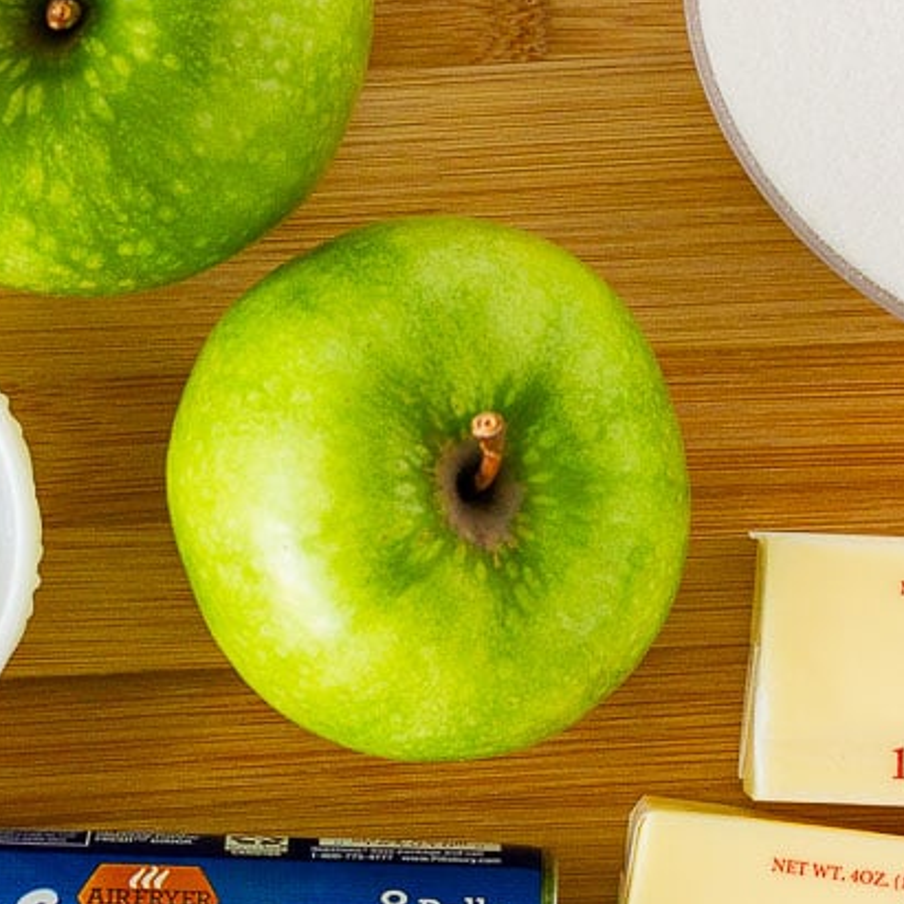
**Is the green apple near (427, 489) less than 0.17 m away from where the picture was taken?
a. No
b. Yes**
a. No

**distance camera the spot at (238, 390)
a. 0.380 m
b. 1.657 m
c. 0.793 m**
a. 0.380 m

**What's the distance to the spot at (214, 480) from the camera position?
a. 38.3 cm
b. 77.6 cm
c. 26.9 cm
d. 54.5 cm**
a. 38.3 cm

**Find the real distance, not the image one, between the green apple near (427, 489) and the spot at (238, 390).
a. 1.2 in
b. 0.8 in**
a. 1.2 in

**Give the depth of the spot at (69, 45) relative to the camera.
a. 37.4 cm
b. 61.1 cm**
a. 37.4 cm

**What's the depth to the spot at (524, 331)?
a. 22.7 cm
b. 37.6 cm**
b. 37.6 cm

